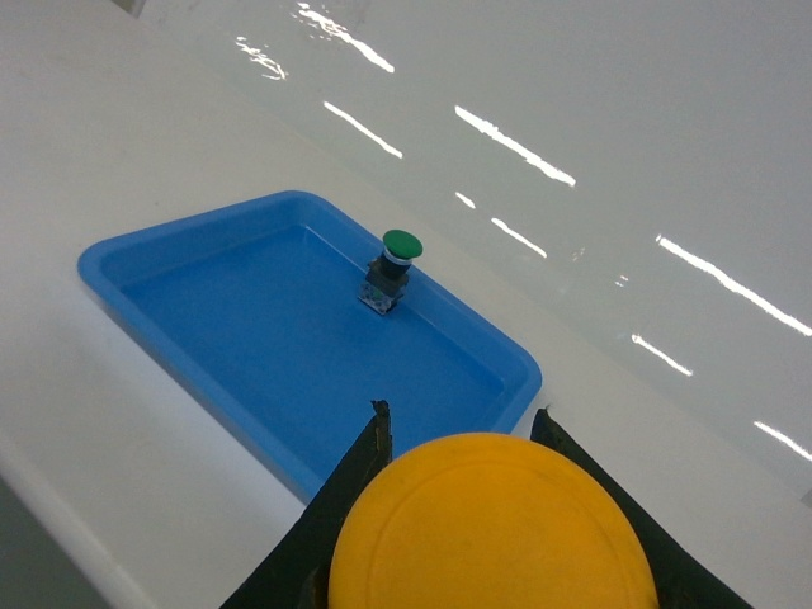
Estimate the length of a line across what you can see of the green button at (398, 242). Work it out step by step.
Actual size ~ 3.5 cm
Edge pixels: (385, 236), (420, 254)
Size in the image = sqrt((420 - 385)**2 + (254 - 236)**2) = 39 px
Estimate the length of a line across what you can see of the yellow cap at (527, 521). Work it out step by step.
Actual size ~ 3.7 cm
Edge pixels: (347, 521), (626, 521)
Size in the image = 626 - 347 = 279 px
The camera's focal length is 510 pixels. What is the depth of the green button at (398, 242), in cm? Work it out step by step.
Distance = focal length * actual size / size in the image = 510 * 3.5 / 39 = 45.8 cm
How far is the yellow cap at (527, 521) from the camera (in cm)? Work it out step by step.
Distance = focal length * actual size / size in the image = 510 * 3.7 / 279 = 6.8 cm
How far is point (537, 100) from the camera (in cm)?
60.5
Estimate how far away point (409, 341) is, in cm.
47.9
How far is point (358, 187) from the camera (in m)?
0.676
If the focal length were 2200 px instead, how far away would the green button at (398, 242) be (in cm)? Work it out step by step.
Distance = focal length * actual size / size in the image = 2200 * 3.5 / 39 = 197.4 cm
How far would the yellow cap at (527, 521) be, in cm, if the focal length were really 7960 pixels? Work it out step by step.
Distance = focal length * actual size / size in the image = 7960 * 3.7 / 279 = 105.6 cm
